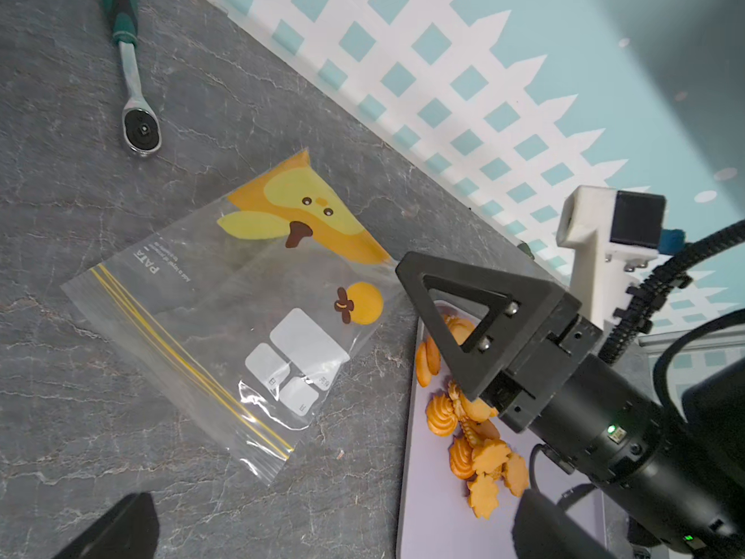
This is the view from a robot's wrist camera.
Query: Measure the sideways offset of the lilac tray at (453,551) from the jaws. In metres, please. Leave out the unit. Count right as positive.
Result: +0.122
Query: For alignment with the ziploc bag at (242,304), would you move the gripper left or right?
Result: left
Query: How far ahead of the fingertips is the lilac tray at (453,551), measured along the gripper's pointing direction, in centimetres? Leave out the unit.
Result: 17.0
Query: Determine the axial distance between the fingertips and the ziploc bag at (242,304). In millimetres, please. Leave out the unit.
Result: 213
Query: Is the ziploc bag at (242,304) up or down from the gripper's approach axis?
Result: down
